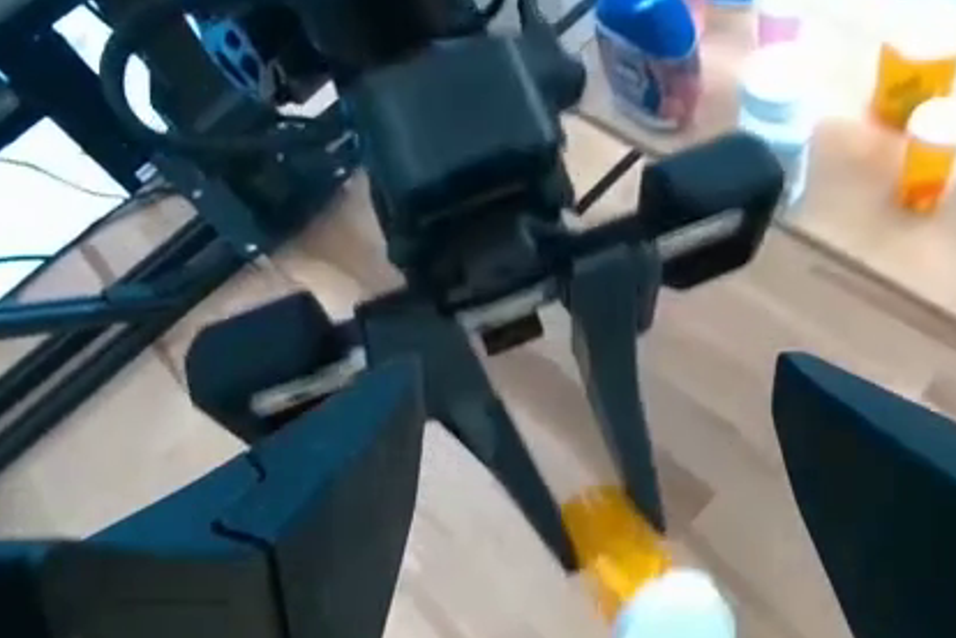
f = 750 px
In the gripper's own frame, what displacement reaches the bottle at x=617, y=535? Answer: right by 0.4 inches / down by 2.9 inches / forward by 2.1 inches
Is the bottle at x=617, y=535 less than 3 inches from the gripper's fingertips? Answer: no
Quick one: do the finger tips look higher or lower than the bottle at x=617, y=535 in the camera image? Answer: higher
